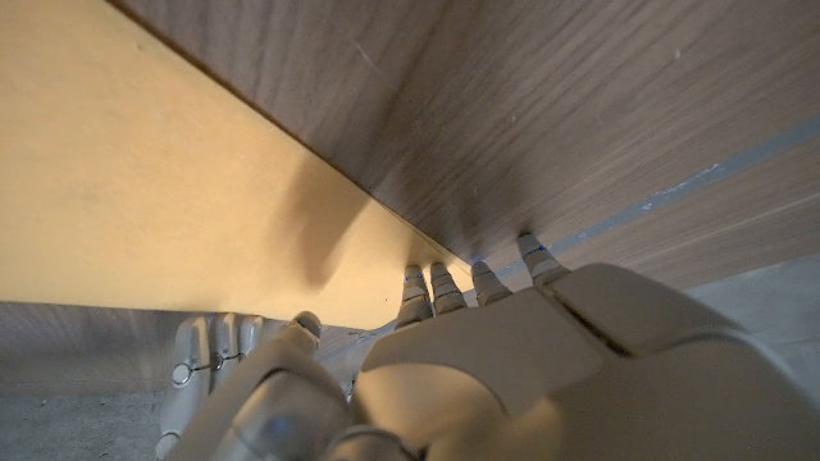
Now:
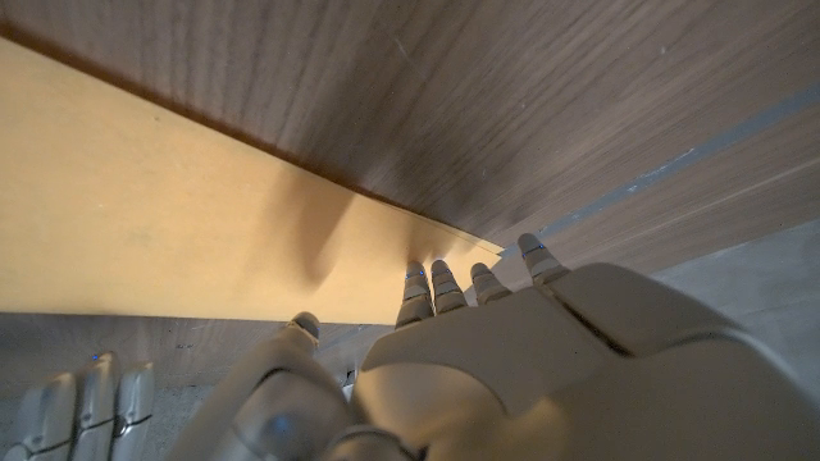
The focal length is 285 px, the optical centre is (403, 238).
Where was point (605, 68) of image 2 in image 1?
[607, 75]
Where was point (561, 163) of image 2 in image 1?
[563, 179]
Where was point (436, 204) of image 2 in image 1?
[425, 221]
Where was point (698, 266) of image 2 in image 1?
[727, 288]
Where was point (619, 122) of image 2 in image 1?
[628, 135]
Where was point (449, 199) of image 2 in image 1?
[439, 216]
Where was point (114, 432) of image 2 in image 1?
out of view
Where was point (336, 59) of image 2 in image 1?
[293, 69]
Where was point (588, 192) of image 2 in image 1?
[596, 210]
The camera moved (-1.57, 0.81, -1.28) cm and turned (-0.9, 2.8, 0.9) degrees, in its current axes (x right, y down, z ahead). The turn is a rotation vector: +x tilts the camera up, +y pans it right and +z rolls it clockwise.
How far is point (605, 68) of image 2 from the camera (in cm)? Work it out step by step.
Same point in image 1: (607, 75)
Lens distortion: small, but non-square pixels can throw off triangulation
Depth by eye ~ 11.4 cm
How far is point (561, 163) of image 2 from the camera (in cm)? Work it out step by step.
Same point in image 1: (563, 179)
Lens distortion: small
Without the rotation = (563, 179) rotated by (0.9, -2.8, -0.9) degrees = (545, 174)
Parallax in x = 545 - 561 = -16 px
Pixels from centre = 545 - 403 = 142 px
Depth = (focal length * move right - pixels from centre * move ahead) / parallax = (285 * (-1.57) - 142 * (-1.28)) / (-16) = (-447.45 - (-181.76)) / (-16) = -265.69 / (-16) = 16.6 cm
